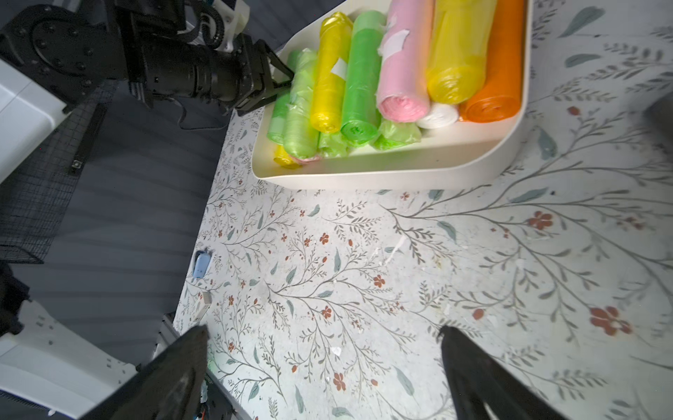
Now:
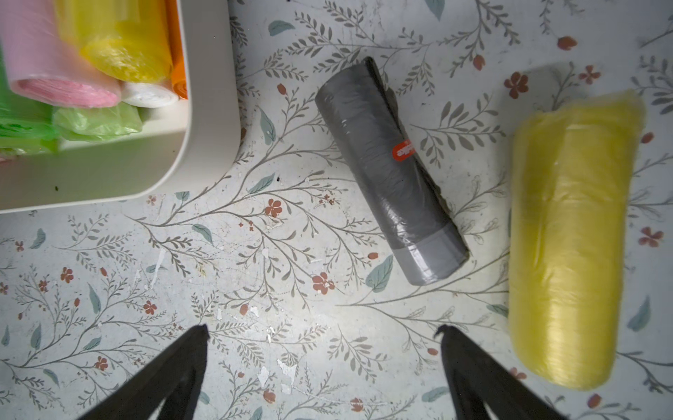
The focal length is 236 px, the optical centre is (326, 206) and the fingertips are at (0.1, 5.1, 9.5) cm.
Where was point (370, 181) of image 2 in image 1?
out of view
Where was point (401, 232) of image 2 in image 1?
out of view
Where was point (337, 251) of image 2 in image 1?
[642, 287]
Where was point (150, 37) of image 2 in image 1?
[481, 66]
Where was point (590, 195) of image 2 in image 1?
out of view
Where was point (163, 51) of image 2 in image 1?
[482, 77]
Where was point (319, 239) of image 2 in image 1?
[610, 266]
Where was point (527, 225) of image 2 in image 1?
out of view
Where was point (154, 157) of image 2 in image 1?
[419, 163]
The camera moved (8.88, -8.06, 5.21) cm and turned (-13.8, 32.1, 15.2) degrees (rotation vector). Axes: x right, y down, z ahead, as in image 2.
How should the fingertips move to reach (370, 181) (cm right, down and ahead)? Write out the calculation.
Same point in image 1: out of view, so can't triangulate
Depth ≈ 16.3 cm
Right of the camera = (x - centre x) * depth / focal length = (370 - 326) * 16.3 / 236 = 3.0 cm
Down from the camera = (y - centre y) * depth / focal length = (181 - 206) * 16.3 / 236 = -1.7 cm
From the fingertips = (right, down, depth) - fingertips = (3.0, -1.7, 16.3) - (0.1, 5.1, 9.5) = (2.9, -6.8, 6.8) cm
Would the fingertips close on that exact spot? no
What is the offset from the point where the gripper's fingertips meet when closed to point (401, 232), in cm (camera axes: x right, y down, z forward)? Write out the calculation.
Same point in image 1: out of view, so can't triangulate
Depth ≈ 16.1 cm
Right of the camera = (x - centre x) * depth / focal length = (401 - 326) * 16.1 / 236 = 5.1 cm
Down from the camera = (y - centre y) * depth / focal length = (232 - 206) * 16.1 / 236 = 1.8 cm
From the fingertips = (right, down, depth) - fingertips = (5.1, 1.8, 16.1) - (0.1, 5.1, 9.5) = (5.0, -3.3, 6.6) cm
Would the fingertips close on that exact spot? no
